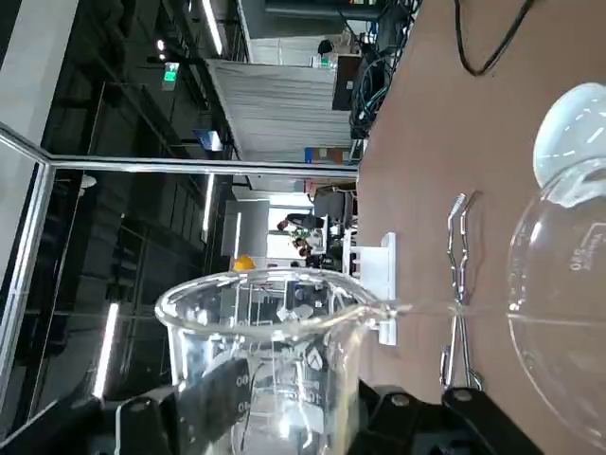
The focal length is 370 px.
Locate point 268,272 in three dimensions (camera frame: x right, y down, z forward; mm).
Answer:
(-14, 16, 140)

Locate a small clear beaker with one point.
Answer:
(266, 352)

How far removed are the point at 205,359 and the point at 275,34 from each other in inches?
51.86

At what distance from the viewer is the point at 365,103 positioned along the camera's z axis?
97.6 centimetres

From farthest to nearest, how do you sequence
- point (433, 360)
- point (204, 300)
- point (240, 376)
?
point (433, 360) → point (204, 300) → point (240, 376)

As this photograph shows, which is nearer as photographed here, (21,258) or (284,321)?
(284,321)

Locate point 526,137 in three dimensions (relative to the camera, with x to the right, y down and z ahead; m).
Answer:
(0.184, -0.075, 0.301)

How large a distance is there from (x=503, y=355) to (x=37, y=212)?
4.975 feet

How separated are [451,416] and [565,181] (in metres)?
0.19

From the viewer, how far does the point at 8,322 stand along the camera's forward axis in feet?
3.78

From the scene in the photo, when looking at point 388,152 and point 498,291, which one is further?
point 388,152

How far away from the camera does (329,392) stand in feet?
0.32

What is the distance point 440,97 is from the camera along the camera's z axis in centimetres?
51.2

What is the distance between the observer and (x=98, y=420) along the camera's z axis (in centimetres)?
10.1

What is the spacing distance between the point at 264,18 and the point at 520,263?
1.07 meters

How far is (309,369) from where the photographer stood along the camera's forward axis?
0.315 feet

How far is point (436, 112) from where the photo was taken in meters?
0.53

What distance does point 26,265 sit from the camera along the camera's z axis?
1.25m
